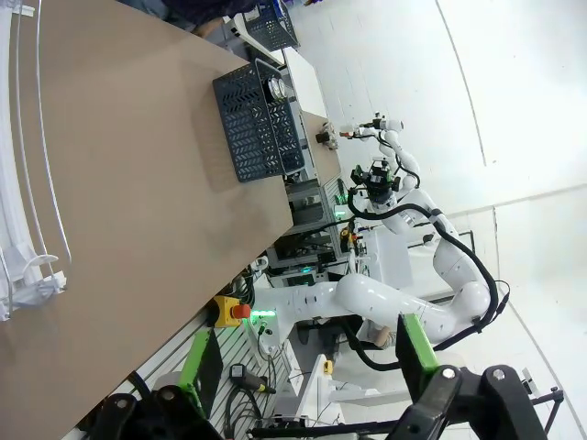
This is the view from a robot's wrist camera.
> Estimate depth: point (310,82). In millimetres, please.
It's 2822 mm away.
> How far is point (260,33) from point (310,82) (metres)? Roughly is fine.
They're about 1.54 m apart.
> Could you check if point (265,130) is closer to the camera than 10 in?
No
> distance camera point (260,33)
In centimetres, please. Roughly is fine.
137 cm or so.
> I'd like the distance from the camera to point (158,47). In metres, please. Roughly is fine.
Point (158,47) sits about 0.56 m away.
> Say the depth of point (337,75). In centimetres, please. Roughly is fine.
I'd say 381 cm.
